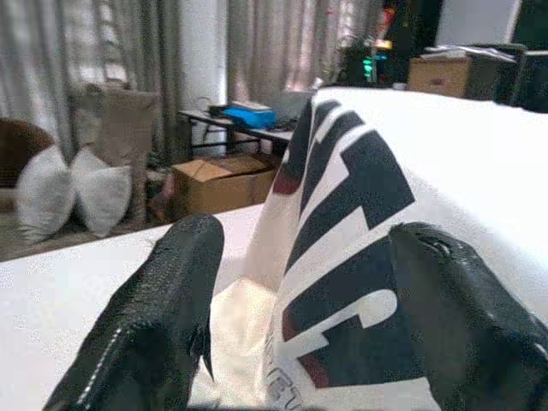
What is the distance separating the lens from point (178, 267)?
7.0cm

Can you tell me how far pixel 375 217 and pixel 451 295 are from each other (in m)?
0.13

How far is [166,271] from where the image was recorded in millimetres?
69

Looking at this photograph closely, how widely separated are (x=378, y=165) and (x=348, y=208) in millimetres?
32

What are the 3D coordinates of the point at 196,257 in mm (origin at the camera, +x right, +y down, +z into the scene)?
(-17, 11, 76)

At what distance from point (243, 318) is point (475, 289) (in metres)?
0.36

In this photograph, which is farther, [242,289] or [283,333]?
[242,289]

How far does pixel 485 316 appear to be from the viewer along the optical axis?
2.43 inches

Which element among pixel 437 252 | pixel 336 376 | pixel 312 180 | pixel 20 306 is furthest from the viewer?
pixel 20 306

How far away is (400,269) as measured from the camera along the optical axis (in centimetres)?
9.7

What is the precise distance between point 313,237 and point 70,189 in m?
1.05

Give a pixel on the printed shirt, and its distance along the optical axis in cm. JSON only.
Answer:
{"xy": [360, 240], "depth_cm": 20.0}

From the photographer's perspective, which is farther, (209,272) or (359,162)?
(359,162)

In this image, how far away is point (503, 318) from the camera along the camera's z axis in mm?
61

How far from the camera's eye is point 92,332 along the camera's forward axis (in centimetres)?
6.1

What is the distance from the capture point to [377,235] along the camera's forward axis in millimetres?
191

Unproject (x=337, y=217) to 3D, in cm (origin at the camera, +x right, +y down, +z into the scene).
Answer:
(3.9, 0.7, 22.3)

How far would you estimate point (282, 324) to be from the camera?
231 mm
